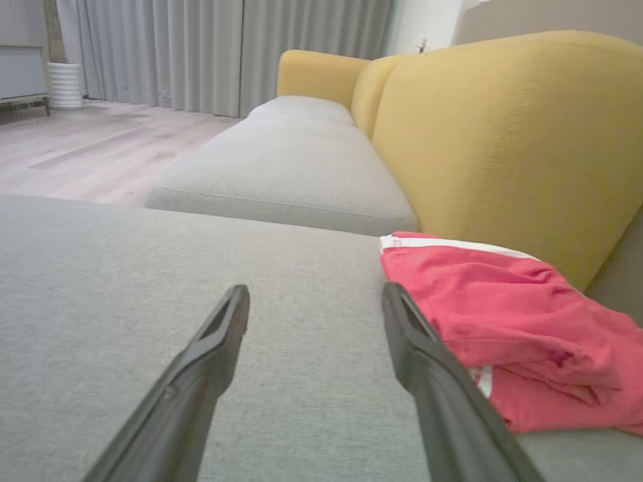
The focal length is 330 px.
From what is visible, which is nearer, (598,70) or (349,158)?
(598,70)

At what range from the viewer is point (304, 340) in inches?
9.63

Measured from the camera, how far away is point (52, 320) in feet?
0.727

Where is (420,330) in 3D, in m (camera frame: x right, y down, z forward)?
(0.027, 0.025, 0.090)

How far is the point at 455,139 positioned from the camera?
65.0 cm

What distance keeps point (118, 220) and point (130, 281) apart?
145mm

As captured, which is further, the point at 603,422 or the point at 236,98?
the point at 236,98

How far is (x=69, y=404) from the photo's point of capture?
17.3 cm

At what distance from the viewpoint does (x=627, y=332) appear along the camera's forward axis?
288 mm

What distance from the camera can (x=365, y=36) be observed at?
3.467 m

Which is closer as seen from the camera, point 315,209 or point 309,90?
point 315,209

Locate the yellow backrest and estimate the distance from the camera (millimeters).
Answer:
[518, 134], 521 millimeters

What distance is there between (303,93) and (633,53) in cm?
262.6

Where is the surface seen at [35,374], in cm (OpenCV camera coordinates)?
(-17.4, 8.1, 18.4)

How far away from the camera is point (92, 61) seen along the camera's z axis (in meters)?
3.442

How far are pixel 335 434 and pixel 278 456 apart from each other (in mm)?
36

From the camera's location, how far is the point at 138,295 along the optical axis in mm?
257

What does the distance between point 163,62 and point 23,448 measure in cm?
414.8

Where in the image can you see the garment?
(525, 322)
